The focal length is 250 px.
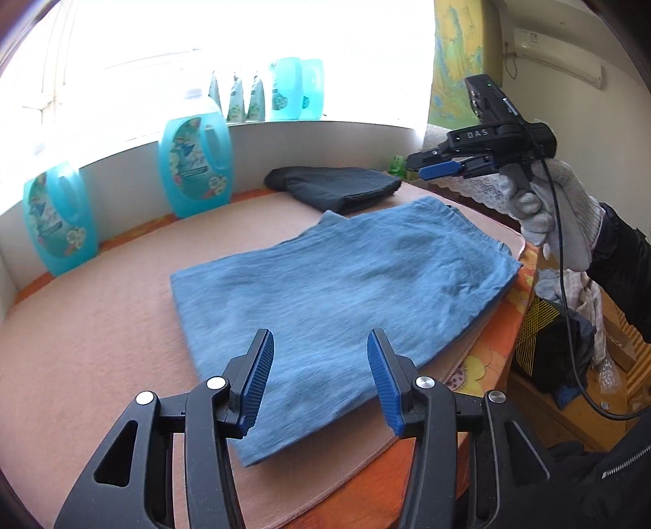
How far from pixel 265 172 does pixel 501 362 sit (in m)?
0.636

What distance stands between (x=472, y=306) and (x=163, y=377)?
324 mm

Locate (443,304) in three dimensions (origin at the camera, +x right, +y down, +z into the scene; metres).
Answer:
(0.127, 0.036, 0.239)

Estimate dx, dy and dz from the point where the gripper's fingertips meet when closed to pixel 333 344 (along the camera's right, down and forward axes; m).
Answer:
(0.010, 0.027, 0.075)

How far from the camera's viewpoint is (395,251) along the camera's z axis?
1.059 ft

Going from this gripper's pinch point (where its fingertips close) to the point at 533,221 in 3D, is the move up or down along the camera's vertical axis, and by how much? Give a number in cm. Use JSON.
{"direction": "up", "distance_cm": 7.5}

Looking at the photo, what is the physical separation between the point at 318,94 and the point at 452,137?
643mm

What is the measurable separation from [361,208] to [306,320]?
1.111ft

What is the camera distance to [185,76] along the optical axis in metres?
0.434

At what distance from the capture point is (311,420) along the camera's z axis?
0.476 ft

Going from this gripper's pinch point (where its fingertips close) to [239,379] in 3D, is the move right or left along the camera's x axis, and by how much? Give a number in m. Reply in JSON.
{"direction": "left", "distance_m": 0.029}

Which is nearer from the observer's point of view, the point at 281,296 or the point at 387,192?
the point at 281,296

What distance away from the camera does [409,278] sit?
28.4 cm

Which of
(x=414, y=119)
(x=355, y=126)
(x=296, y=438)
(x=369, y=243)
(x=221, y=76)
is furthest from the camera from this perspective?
(x=414, y=119)

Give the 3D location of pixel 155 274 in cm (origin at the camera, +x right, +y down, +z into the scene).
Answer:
(-25.9, 0.6, 32.8)

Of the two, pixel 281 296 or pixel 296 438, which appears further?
pixel 281 296

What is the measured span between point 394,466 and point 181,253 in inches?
16.28

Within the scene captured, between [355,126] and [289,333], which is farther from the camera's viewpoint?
[355,126]

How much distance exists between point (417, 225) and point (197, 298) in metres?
0.329

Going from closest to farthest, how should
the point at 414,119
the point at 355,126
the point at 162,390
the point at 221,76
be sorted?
the point at 162,390
the point at 221,76
the point at 355,126
the point at 414,119

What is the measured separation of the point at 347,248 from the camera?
330 millimetres

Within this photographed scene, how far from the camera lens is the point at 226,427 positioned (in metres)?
0.062

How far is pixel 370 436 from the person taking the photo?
0.160 meters

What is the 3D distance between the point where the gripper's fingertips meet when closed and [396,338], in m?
0.105

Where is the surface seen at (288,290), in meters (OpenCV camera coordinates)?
(-0.036, 0.021, 0.268)

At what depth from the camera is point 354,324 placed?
8.92 inches

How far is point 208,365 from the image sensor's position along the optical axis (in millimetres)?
173
